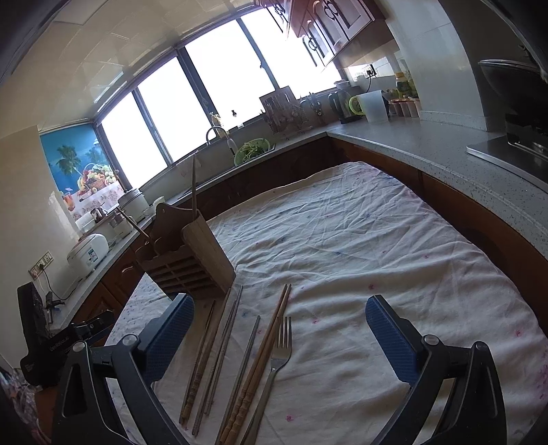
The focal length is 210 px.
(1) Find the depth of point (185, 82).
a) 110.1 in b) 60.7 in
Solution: b)
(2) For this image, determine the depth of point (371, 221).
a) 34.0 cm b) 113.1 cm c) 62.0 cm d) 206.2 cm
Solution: a)
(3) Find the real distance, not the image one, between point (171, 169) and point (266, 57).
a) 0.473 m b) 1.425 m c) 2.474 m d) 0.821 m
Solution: b)
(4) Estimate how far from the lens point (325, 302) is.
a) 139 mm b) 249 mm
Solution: b)
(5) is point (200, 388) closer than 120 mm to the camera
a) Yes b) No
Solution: b)
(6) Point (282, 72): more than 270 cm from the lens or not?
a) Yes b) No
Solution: b)
